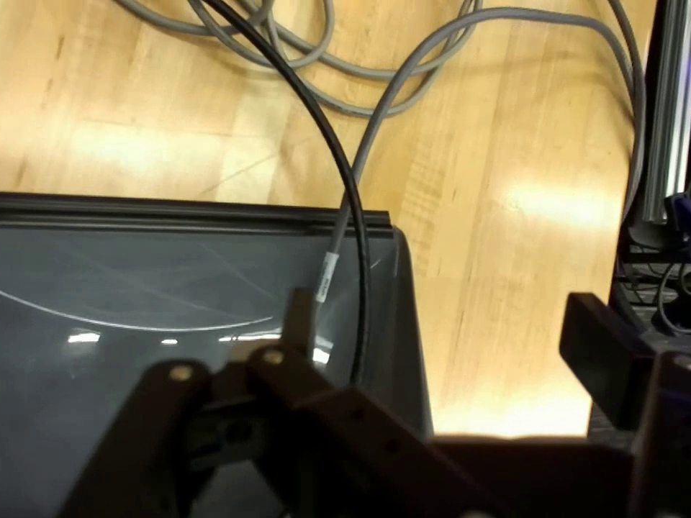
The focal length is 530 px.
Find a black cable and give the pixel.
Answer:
[345,170]

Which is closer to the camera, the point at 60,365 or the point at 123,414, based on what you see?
the point at 123,414

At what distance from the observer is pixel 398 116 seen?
315mm

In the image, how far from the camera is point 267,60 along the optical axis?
0.915 ft

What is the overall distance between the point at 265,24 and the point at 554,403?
11.84 inches

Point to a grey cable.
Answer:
(378, 119)

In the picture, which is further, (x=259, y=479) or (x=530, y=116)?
(x=530, y=116)

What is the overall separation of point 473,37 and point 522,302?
176 mm

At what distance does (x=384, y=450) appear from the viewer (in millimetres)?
82

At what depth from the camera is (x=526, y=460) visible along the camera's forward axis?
3.53 inches

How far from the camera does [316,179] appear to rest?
0.951ft

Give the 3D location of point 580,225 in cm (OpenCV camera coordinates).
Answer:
(16.5, -2.4, 37.0)

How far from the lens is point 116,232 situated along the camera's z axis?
245 mm

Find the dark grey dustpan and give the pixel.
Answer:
(67,280)

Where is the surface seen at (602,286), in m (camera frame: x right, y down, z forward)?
(0.184, 0.020, 0.377)

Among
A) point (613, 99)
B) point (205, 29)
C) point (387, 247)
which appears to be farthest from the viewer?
point (613, 99)

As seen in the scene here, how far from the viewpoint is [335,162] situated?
29.5 cm

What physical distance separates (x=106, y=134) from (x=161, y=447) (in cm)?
20.3

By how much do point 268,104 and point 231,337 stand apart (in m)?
0.12

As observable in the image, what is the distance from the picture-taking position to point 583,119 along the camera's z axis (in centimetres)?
37.4
